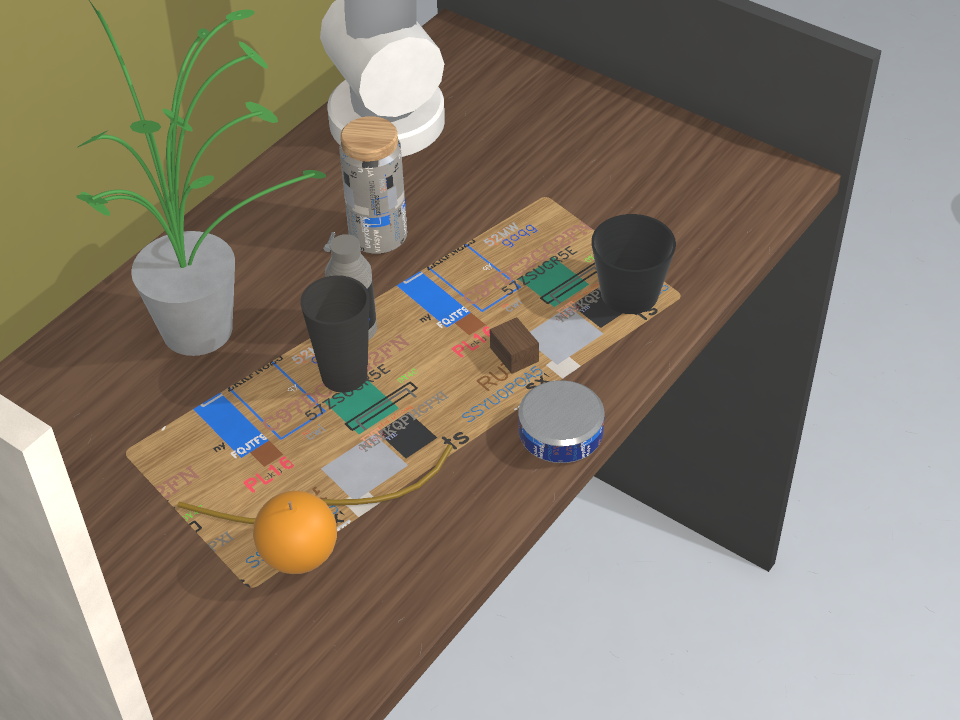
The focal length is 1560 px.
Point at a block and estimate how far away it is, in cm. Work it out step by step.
Position in the image: (514, 345)
Edges: (498, 326), (530, 364)
Apparent size = sqrt((530 - 498)**2 + (364 - 326)**2) = 50 px
True size ~ 5.2 cm
Depth = focal length * true size / apparent size = 1560 * 5.2 / 50 = 162.2 cm
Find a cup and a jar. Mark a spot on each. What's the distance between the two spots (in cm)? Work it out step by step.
Cup: pixel (632, 252), depth ~ 169.3 cm
Jar: pixel (373, 184), depth ~ 166.1 cm
Difference in the image plane ~ 28.8 cm
Depth difference = 169.3 - 166.1 = 3.2 cm
Total distance = sqrt(difference in the image plane**2 + depth difference**2) = sqrt(28.8**2 + 3.2**2) = 29.0 cm
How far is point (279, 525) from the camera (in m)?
1.408
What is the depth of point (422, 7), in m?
3.429
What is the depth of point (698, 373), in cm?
220.8
